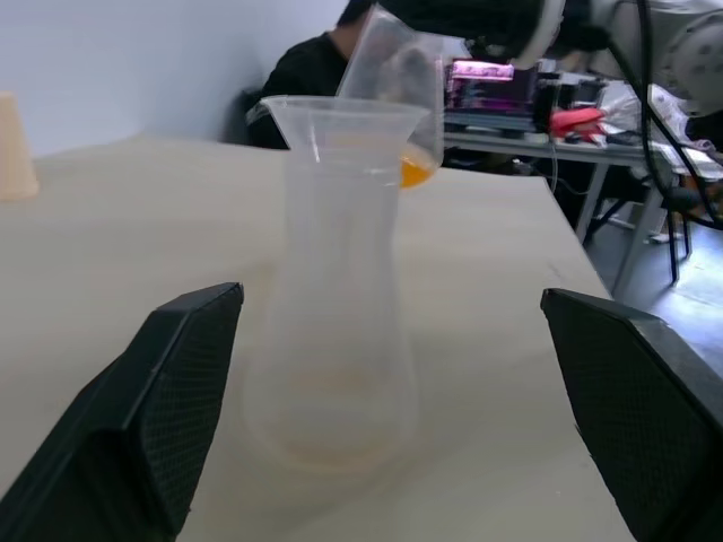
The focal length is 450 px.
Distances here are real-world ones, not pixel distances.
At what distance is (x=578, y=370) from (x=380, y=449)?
4.94 inches

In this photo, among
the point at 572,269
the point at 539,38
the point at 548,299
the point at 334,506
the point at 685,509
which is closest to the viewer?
the point at 685,509

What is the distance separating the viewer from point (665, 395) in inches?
2.47

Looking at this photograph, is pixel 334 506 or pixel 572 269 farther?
pixel 572 269

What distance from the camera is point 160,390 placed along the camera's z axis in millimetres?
62

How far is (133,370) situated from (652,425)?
0.075m

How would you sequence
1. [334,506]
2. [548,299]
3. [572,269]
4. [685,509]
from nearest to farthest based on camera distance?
[685,509]
[548,299]
[334,506]
[572,269]

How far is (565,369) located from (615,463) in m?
0.022

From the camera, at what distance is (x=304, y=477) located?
0.574ft

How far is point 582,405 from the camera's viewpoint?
0.270 ft

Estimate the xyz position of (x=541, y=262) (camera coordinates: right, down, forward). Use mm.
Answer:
(170, -9, 418)

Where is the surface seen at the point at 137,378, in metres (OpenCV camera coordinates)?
(-0.031, 0.015, 0.061)

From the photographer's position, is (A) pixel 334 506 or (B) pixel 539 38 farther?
(B) pixel 539 38

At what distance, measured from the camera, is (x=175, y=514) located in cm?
6.6

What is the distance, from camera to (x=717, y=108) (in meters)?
0.269

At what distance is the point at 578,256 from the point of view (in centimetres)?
43.9

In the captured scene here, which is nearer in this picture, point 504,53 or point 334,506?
point 334,506

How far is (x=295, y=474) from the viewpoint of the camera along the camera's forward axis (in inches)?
6.89

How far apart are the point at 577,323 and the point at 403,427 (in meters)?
0.133

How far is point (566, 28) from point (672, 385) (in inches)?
9.73

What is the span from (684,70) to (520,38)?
114mm

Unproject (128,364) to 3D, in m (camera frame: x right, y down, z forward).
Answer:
(-0.034, 0.013, 0.064)

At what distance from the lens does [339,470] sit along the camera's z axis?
0.590 ft
